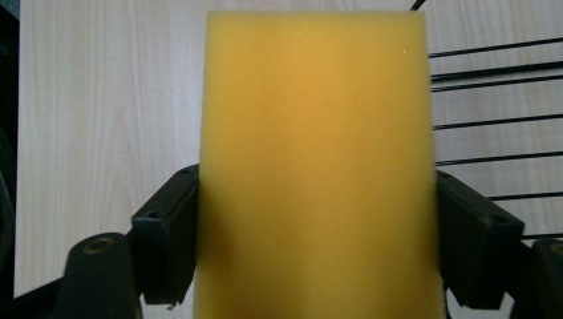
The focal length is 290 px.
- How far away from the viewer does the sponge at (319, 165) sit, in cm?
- approx. 7.9 centimeters
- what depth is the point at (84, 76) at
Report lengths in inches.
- approx. 7.5 inches
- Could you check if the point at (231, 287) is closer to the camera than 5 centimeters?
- no
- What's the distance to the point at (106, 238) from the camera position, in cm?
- approx. 6.5 centimeters
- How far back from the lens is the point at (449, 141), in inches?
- approx. 6.6 inches
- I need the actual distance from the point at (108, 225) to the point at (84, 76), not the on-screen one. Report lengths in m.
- approx. 0.099 meters
